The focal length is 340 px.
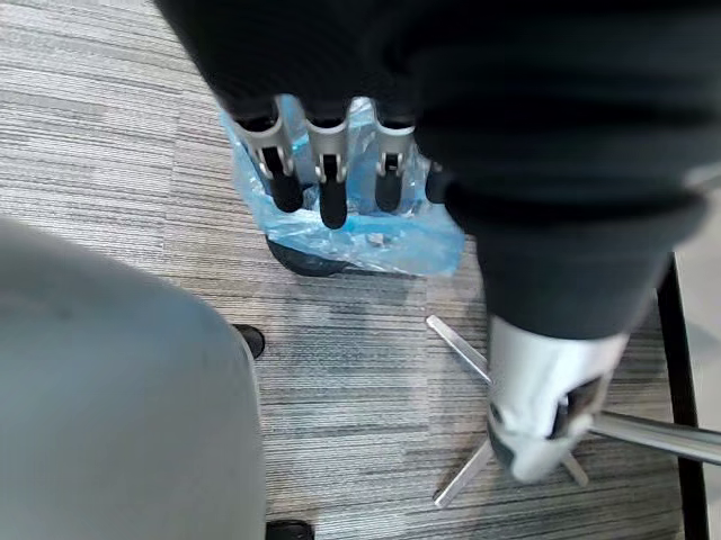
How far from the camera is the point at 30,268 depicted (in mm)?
87

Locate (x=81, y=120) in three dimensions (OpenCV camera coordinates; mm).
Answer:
(-462, -253, 539)

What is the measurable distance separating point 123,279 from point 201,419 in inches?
2.19

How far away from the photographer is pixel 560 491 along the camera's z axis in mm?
660

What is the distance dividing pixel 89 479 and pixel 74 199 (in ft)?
1.98

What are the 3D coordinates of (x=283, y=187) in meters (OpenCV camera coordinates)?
(-0.043, -0.045, 0.165)

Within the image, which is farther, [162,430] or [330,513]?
[330,513]

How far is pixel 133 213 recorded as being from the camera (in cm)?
53.5

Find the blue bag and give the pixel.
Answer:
[340,234]

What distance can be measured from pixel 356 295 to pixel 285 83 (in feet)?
1.80

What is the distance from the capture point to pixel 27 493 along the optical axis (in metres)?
0.07

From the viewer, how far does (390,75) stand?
6.1cm

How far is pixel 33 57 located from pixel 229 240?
425 millimetres

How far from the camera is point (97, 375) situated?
0.09 metres

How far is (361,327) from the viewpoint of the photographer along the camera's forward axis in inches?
23.91

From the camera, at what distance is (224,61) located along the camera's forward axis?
0.221 ft

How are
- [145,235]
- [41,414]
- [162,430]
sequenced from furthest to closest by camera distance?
1. [145,235]
2. [162,430]
3. [41,414]

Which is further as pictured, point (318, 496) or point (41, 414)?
point (318, 496)
